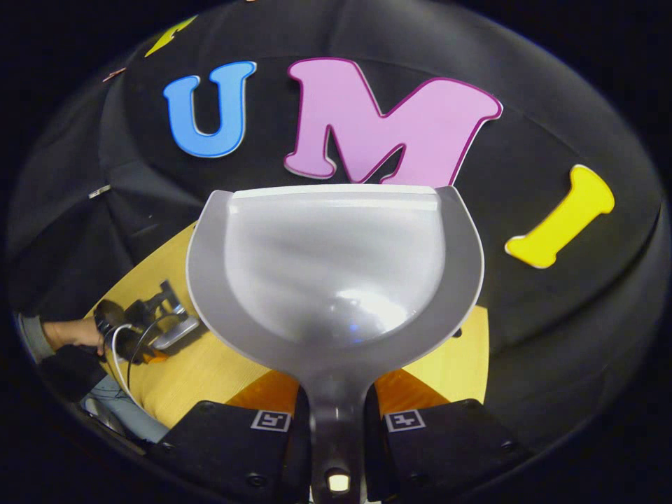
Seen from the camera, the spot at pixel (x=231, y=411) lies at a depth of 0.059 m.
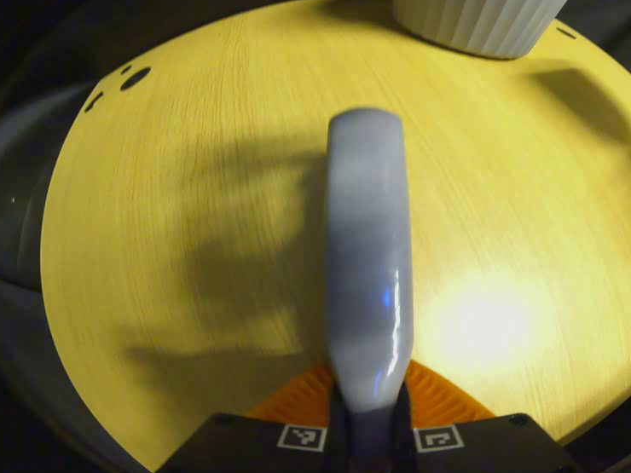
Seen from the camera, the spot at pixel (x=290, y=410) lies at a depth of 0.084 m.
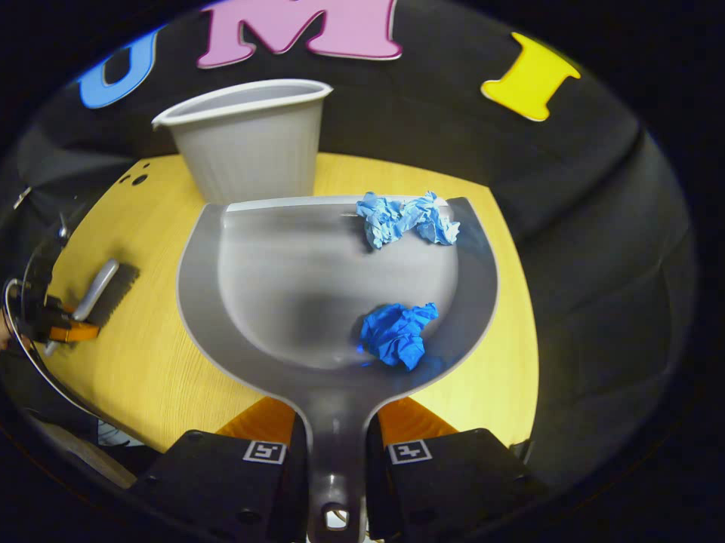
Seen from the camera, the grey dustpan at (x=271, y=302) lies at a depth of 0.149 m.
